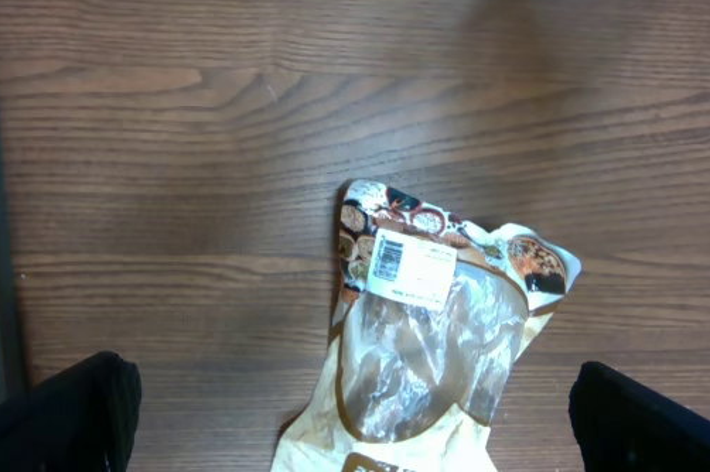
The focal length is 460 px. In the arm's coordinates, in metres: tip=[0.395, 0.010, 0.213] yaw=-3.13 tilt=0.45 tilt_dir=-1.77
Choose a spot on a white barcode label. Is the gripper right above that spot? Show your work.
White barcode label: pixel (413, 262)
Where the gripper would land: (318, 264)
Gap right in the picture: about 0.055 m
Gap up in the picture: about 0.007 m
Picture right, in the arm's axes = (cos(yaw), sin(yaw)) = (cos(-3.13), sin(-3.13)) = (-1.000, -0.012)
Picture up, in the arm's axes = (-sin(yaw), cos(yaw)) = (0.012, -1.000)
Move = gap right * picture right + gap up * picture up = 0.055 * (-1.000, -0.012) + 0.007 * (0.012, -1.000) = (-0.055, -0.008) m
Target = tip + move = (0.395, 0.010) + (-0.055, -0.008) = (0.340, 0.002) m
Length of the move = sqrt((-0.055)^2 + (-0.008)^2) = 0.056 m
Lined up (within 0.02 m)? 0.056 >= 0.02, so no
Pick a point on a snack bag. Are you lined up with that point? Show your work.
Snack bag: pixel (454, 288)
Where the gripper would land: (318, 264)
Gap right in the picture: about 0.080 m
Gap up in the picture: about -0.009 m
Picture right, in the arm's axes = (cos(yaw), sin(yaw)) = (cos(-3.13), sin(-3.13)) = (-1.000, -0.012)
Picture up, in the arm's axes = (-sin(yaw), cos(yaw)) = (0.012, -1.000)
Move = gap right * picture right + gap up * picture up = 0.080 * (-1.000, -0.012) + (-0.009) * (0.012, -1.000) = (-0.080, 0.008) m
Target = tip + move = (0.395, 0.010) + (-0.080, 0.008) = (0.315, 0.018) m
Length of the move = sqrt((-0.080)^2 + 0.008^2) = 0.080 m
Lined up (within 0.02 m)? 0.080 >= 0.02, so no
